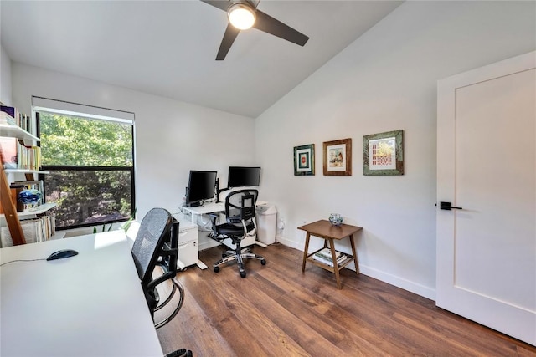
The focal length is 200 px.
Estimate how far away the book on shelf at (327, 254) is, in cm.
243.9
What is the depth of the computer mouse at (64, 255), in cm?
124.1
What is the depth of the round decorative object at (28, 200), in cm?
163.3
